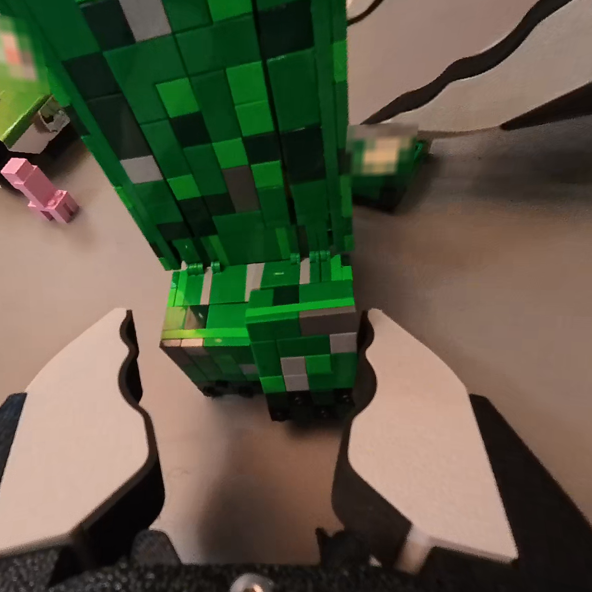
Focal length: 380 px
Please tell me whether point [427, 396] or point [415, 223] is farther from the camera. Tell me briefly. Point [415, 223].
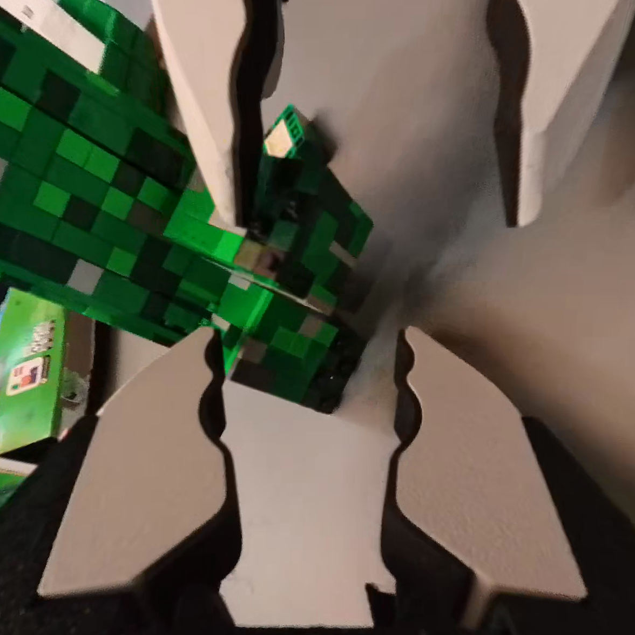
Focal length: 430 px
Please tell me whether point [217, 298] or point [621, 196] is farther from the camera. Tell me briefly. Point [217, 298].
